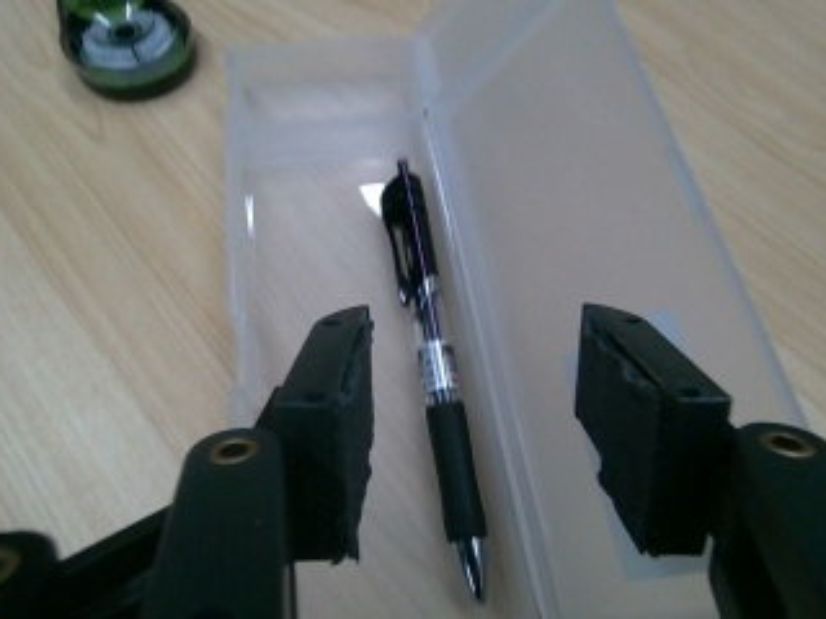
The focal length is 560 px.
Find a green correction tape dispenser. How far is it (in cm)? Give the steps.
Location: (125, 37)
Endpoints: (63, 50), (192, 50)
Size in the image = 192 - 63 = 129 px
Physical size: about 4.8 cm
Distance = focal length * physical size / size in the image = 560 * 4.8 / 129 = 20.8 cm
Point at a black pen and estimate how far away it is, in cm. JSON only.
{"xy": [401, 197], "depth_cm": 19.7}
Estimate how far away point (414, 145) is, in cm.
22.3
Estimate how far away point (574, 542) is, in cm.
16.0
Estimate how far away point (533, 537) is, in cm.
16.3
